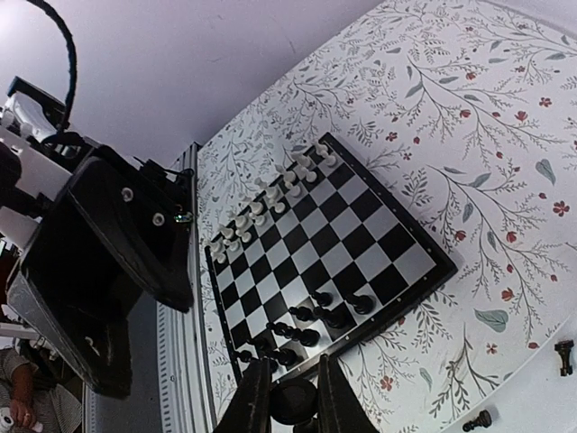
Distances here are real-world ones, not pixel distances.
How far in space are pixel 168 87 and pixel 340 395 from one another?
798 millimetres

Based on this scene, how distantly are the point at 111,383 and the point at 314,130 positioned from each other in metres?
0.475

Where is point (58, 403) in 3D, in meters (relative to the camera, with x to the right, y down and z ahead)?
(-0.776, 0.634, 0.689)

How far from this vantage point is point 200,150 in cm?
82.3

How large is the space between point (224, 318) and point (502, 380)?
1.125 feet

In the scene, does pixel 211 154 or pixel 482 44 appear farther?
pixel 211 154

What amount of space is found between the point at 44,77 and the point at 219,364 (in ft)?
2.601

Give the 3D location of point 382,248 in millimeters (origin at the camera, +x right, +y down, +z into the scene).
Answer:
(96, 35, 306)

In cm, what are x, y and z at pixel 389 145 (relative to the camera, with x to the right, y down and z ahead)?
(13.2, -9.0, 38.5)

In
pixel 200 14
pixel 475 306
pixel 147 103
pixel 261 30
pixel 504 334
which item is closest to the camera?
pixel 504 334

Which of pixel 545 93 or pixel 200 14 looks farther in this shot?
pixel 200 14

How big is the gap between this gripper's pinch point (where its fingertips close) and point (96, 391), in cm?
6.6

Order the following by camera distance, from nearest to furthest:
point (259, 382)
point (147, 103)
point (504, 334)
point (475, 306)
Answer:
point (259, 382) → point (504, 334) → point (475, 306) → point (147, 103)

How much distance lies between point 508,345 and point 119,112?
902 millimetres

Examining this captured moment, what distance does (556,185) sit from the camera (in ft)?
0.731

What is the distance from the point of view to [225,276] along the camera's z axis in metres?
0.440

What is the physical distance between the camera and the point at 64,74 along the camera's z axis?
0.578m

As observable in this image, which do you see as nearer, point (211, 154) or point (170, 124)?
point (211, 154)

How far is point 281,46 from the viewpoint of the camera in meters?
0.694

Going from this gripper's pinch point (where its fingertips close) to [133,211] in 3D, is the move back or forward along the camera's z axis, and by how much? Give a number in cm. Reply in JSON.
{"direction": "forward", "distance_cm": 3.8}

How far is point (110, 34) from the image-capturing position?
1.824 feet

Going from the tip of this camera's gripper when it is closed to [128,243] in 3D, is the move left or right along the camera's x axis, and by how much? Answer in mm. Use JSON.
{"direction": "left", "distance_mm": 56}

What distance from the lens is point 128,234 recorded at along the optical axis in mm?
98

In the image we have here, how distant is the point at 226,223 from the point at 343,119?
0.264 m

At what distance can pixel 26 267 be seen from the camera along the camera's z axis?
0.103m

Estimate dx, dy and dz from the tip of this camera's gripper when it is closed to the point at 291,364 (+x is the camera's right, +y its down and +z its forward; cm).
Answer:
(0.1, 10.9, 21.0)

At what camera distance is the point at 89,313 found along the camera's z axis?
11.9 centimetres
